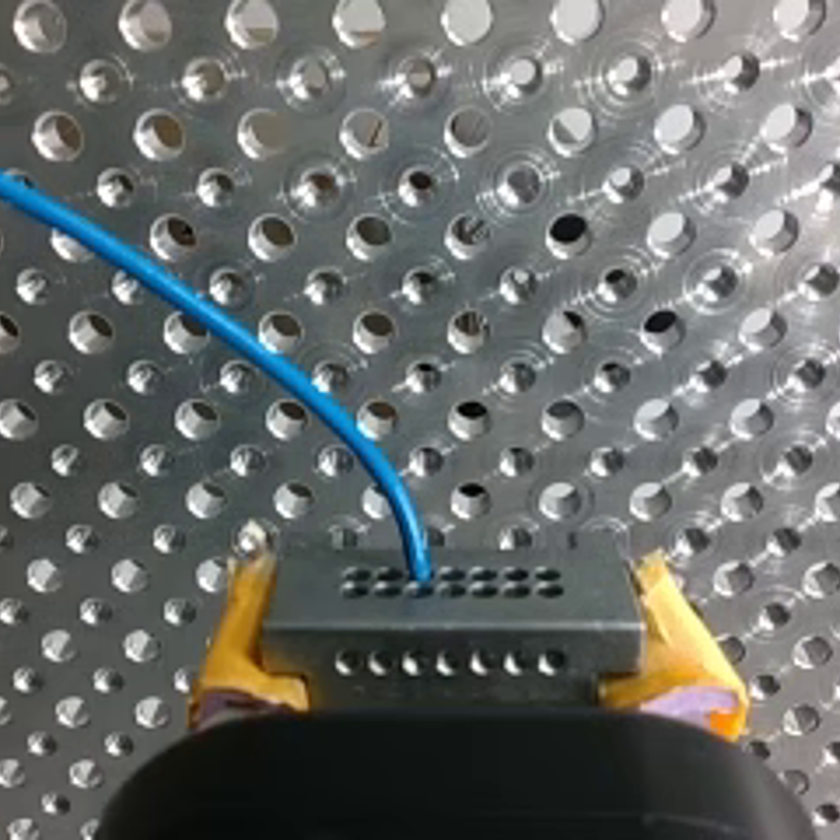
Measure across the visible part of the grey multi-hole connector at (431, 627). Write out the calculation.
Physical span ~ 4.1 cm
Edge pixels: (264, 625), (642, 630)
Span in pixels = sqrt((642 - 264)**2 + (630 - 625)**2) = 378 px
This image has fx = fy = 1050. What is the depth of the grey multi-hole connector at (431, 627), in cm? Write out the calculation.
Distance from the camera = focal length * physical span / span in pixels = 1050 * 4.1 / 378 = 11.4 cm
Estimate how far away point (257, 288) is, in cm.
21.8
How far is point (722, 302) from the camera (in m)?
0.216
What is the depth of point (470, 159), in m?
0.205
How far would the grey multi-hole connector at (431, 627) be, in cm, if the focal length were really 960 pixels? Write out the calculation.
Distance from the camera = focal length * physical span / span in pixels = 960 * 4.1 / 378 = 10.4 cm
